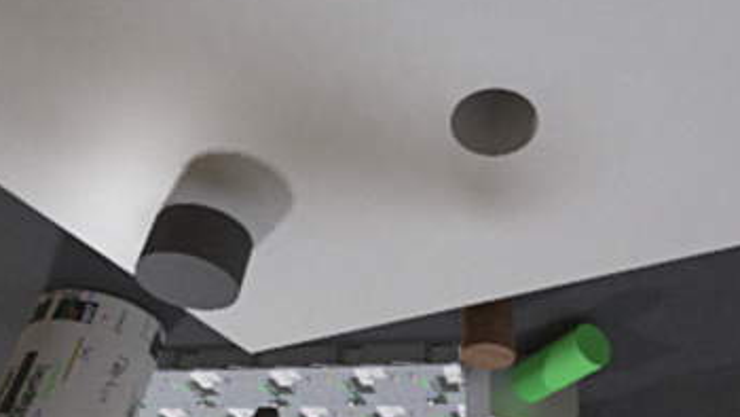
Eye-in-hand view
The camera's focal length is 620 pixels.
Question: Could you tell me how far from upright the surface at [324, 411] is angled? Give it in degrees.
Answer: 90°

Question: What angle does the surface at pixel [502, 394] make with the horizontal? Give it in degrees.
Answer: 89°

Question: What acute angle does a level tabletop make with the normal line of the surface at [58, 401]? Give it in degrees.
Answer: 0°

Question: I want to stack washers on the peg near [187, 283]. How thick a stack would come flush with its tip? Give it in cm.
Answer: 2 centimetres

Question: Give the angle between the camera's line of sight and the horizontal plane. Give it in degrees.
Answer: 40°

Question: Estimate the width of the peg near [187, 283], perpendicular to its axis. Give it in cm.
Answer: 3 centimetres

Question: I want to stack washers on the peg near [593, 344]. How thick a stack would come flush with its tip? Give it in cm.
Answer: 5 centimetres

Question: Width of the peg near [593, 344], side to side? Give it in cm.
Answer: 2 centimetres

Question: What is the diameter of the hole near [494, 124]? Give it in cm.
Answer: 2 centimetres

